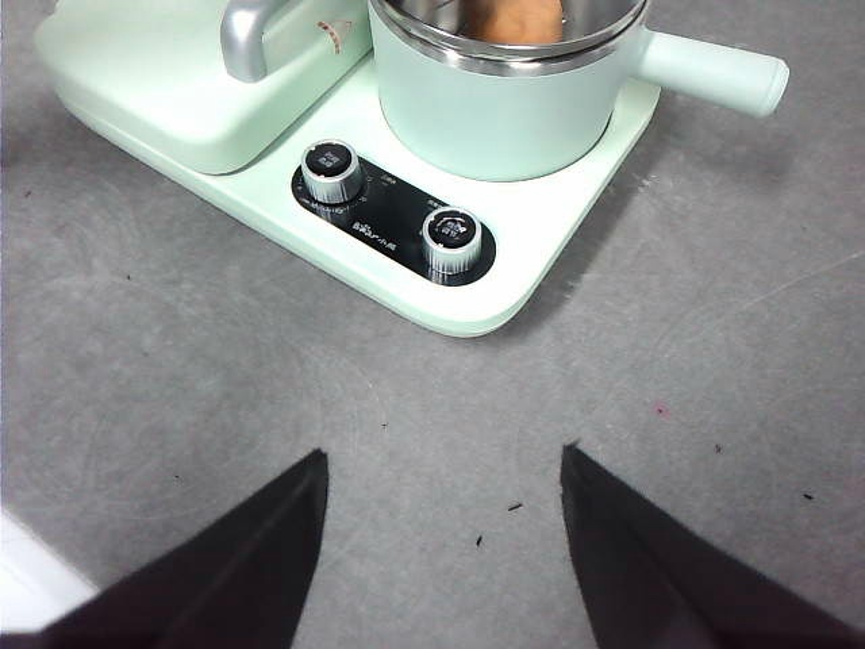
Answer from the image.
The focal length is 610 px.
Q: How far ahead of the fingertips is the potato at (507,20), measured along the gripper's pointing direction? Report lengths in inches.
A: 10.3
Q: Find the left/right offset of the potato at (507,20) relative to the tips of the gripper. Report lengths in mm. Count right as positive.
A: 34
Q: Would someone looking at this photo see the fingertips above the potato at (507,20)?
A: no
